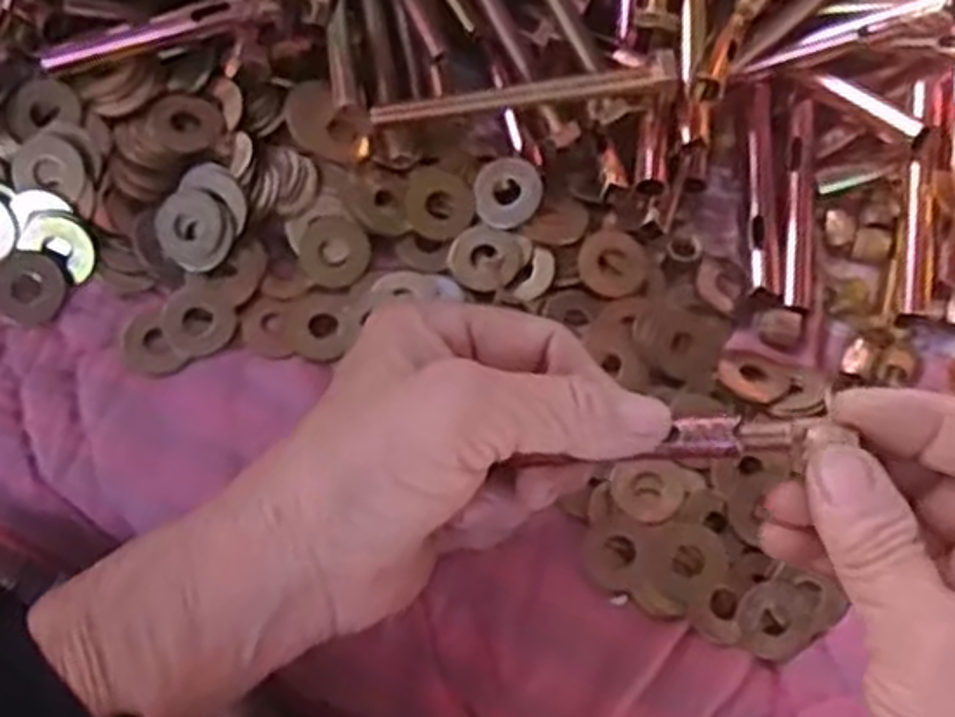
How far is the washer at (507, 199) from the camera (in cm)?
38.5
